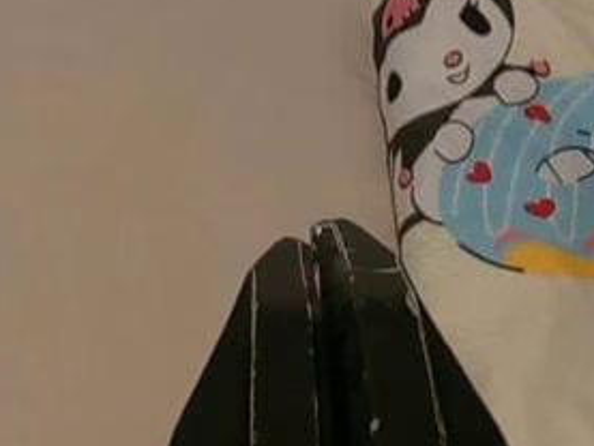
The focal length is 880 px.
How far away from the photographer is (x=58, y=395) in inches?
17.32

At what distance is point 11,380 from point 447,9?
0.993 feet

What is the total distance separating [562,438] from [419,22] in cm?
23.5

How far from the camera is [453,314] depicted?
405 mm

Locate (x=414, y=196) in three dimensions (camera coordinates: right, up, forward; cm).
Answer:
(5.8, 1.4, 44.4)

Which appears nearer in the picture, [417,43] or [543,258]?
[543,258]

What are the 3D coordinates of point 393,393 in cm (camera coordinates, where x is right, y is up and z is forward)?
(0.8, -1.4, 7.5)

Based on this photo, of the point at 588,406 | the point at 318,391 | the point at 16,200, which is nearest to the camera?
the point at 318,391

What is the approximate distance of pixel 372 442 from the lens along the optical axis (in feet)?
0.23

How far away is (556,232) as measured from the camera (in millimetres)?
425

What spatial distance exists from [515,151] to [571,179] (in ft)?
0.10

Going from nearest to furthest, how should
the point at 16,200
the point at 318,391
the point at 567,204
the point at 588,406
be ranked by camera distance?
the point at 318,391 → the point at 588,406 → the point at 567,204 → the point at 16,200

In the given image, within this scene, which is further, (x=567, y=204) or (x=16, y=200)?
(x=16, y=200)

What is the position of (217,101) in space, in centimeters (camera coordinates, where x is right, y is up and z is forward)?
(-4.9, 7.4, 53.9)

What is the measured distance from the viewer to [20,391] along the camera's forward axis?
443 mm

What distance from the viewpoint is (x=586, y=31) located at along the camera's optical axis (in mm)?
488

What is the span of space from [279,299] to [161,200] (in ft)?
1.38

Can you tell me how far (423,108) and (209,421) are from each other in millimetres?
403

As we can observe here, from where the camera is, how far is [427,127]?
0.46 m

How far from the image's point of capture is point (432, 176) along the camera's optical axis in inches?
17.49

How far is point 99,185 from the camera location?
51.1 centimetres

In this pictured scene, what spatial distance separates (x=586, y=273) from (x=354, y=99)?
180 millimetres

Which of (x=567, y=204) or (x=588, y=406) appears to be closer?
(x=588, y=406)
